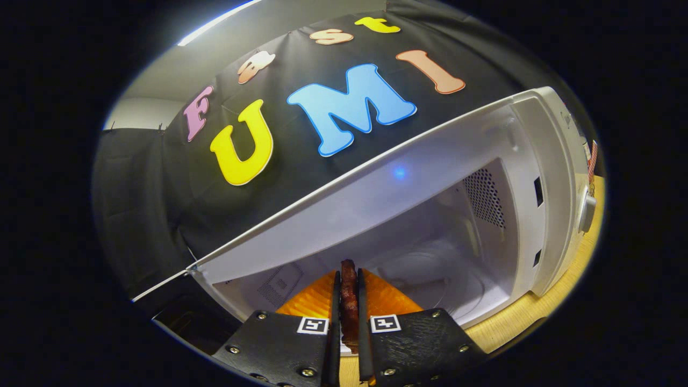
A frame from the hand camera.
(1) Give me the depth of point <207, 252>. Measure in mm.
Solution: 565mm.
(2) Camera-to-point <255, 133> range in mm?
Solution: 507mm.
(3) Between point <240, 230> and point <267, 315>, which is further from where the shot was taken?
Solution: Point <240, 230>.
